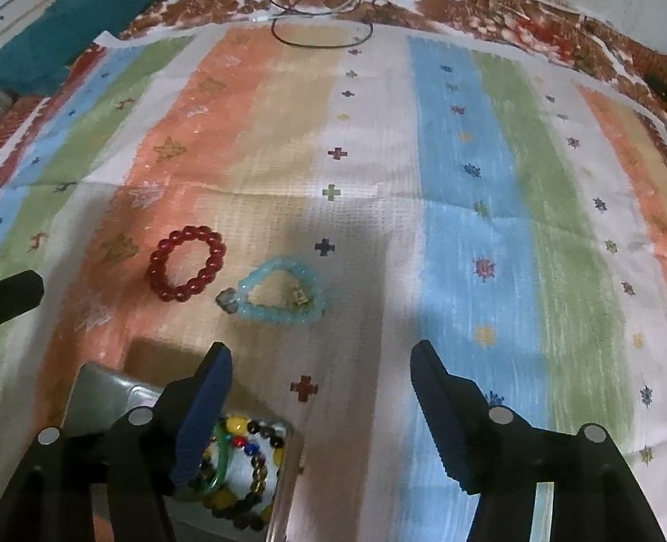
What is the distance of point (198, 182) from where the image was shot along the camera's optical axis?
1.033 feet

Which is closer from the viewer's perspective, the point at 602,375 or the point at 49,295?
the point at 602,375

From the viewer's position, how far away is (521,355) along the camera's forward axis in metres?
0.24

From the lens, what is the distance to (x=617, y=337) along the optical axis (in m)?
0.24

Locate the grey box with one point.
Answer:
[271,531]

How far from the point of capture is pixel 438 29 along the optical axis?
0.51 meters

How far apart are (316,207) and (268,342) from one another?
12.6 centimetres

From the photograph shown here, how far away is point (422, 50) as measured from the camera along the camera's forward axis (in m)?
0.46

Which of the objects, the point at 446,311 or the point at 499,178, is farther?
the point at 499,178

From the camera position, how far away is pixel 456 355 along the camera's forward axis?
23.7cm

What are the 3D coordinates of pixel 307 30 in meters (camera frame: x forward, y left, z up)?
(0.476, 0.042, 0.406)

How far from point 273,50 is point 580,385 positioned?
22.49 inches

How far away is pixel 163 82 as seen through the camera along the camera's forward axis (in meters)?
0.41

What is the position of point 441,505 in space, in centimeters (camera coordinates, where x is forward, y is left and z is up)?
(18.4, -7.4, -15.9)

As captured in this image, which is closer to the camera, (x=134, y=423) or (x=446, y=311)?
(x=134, y=423)

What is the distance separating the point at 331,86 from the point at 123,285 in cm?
33.6

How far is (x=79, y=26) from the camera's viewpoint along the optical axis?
1.462ft

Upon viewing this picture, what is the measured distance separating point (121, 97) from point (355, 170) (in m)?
0.39
